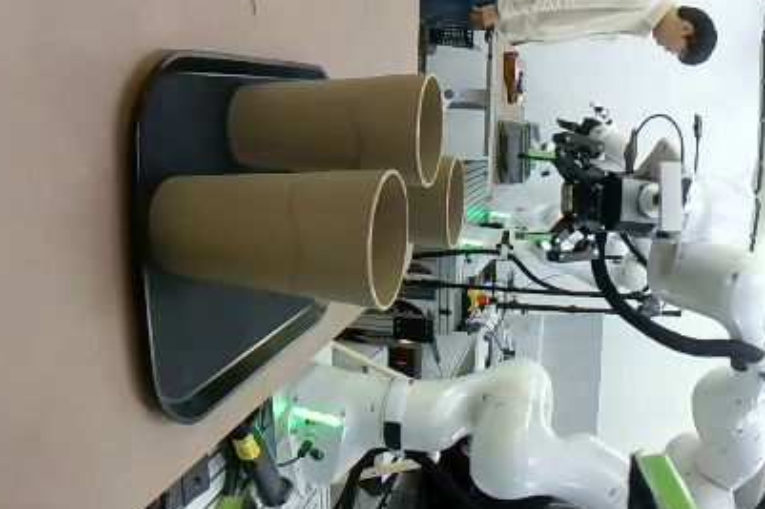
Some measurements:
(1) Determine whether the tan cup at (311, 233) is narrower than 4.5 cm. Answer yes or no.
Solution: No.
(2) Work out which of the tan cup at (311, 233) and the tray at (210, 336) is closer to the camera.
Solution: The tan cup.
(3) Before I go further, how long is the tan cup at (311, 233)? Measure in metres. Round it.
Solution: 0.17 m.
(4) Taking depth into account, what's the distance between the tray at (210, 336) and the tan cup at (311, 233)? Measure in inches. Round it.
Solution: 7 in.
